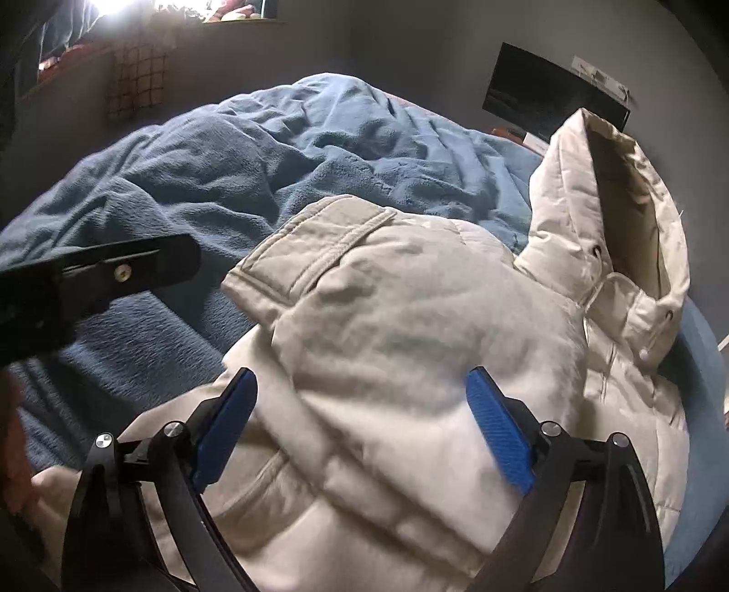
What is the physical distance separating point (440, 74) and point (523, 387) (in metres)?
1.835

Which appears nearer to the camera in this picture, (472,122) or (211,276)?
(211,276)

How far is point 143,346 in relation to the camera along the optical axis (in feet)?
0.443

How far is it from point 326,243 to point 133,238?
169 millimetres

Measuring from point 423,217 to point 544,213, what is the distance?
145mm

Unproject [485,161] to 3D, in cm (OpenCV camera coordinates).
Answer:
(23.2, -26.1, 45.8)

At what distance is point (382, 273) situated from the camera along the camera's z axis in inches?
5.12

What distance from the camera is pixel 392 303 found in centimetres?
12.4

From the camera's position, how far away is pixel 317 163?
0.354 meters

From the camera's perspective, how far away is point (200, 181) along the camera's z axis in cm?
24.3

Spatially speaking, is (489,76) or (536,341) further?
(489,76)

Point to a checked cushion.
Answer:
(137, 78)

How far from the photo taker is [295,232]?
0.487 feet

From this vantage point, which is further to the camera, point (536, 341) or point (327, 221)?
point (327, 221)

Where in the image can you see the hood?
(606, 201)

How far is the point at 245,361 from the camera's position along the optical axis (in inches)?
5.72

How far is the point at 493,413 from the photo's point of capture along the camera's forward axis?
84 millimetres

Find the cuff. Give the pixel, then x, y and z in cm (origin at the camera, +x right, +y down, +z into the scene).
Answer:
(319, 246), at (-2.3, -2.6, 14.2)

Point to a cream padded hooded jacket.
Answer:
[410,319]

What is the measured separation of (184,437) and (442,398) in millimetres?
95

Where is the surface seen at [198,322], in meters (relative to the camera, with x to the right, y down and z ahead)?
(-0.125, 0.019, 0.185)
